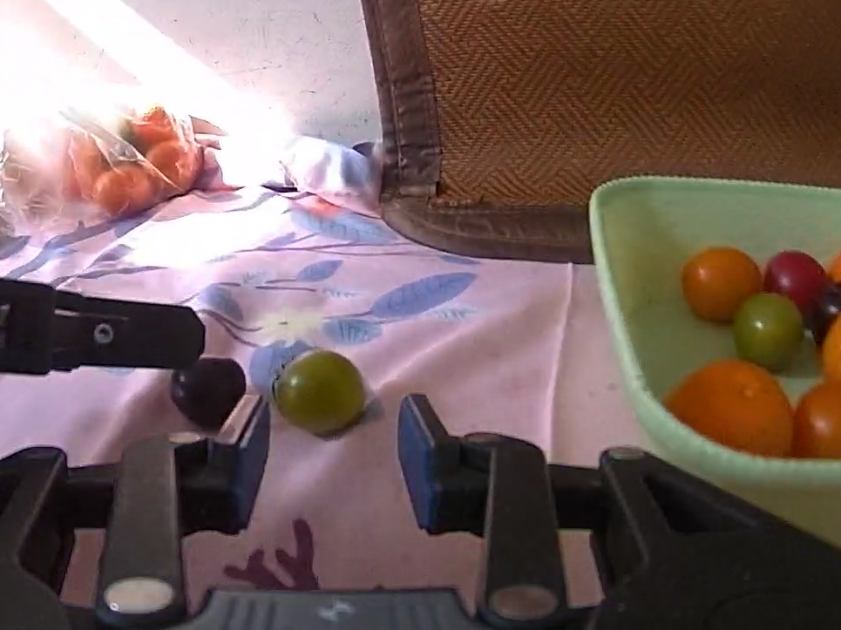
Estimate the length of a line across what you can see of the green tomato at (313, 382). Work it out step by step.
Physical size ≈ 2.8 cm
Edge pixels: (300, 355), (339, 433)
Apparent size = √((339 - 300)² + (433 - 355)²) = 87 px
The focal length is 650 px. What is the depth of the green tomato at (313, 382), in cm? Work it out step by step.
Depth = focal length × physical size / apparent size = 650 × 2.8 / 87 = 20.9 cm
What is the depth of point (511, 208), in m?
0.336
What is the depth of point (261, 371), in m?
0.244
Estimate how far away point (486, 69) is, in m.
0.368
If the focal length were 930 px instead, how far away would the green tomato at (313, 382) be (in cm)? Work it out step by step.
Depth = focal length × physical size / apparent size = 930 × 2.8 / 87 = 29.9 cm
